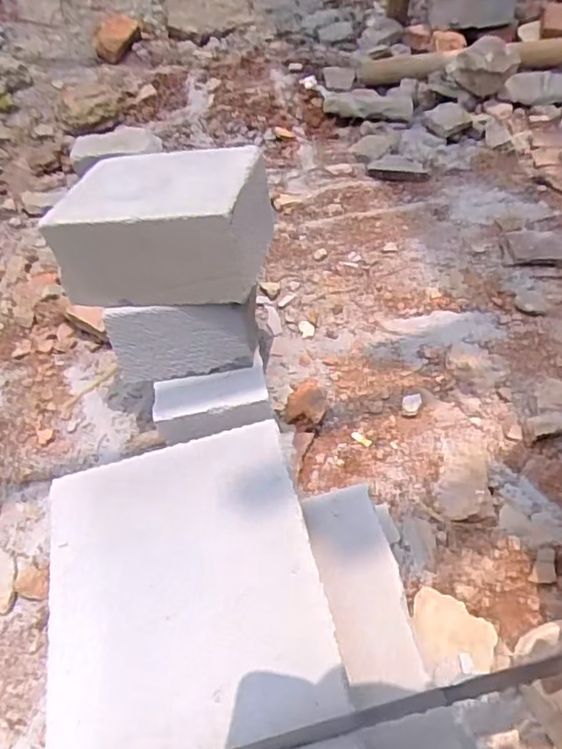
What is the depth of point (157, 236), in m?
0.57
